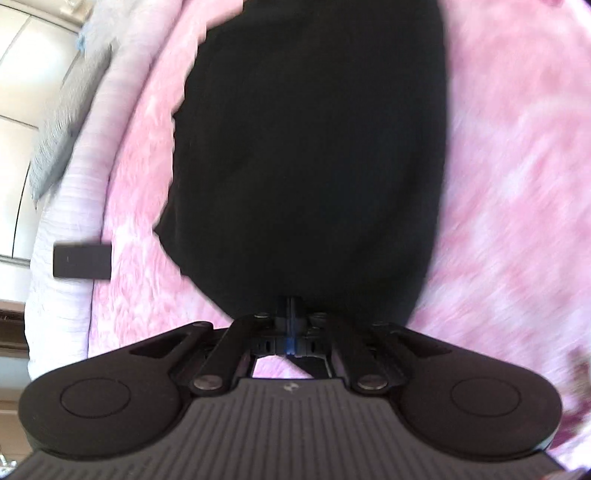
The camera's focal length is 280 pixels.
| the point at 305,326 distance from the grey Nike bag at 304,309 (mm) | Not visible. |
| pink floral blanket pixel | 513,176 |
